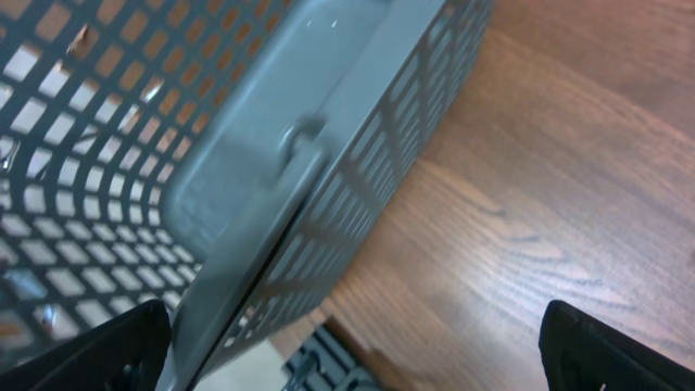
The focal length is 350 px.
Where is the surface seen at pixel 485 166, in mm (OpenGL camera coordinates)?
(142, 31, -364)

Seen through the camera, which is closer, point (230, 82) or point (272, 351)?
point (272, 351)

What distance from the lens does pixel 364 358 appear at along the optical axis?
0.350 m

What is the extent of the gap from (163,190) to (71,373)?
1.216 ft

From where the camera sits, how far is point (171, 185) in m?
0.402

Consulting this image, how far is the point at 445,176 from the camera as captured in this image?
37.2 centimetres

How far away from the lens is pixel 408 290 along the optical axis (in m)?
0.354

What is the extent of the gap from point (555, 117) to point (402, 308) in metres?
0.249

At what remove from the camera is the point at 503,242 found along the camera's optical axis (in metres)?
0.342

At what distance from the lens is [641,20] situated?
36.1 cm

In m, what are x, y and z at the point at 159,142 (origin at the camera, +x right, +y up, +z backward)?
(-0.199, 0.056, -0.368)

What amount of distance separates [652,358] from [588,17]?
1.421 feet

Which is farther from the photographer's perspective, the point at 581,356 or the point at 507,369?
the point at 507,369

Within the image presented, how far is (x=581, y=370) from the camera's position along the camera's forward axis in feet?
0.242

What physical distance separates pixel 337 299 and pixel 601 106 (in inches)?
13.02

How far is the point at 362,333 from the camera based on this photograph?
1.165 ft

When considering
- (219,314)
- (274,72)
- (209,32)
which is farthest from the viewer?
(274,72)

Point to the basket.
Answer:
(282, 163)
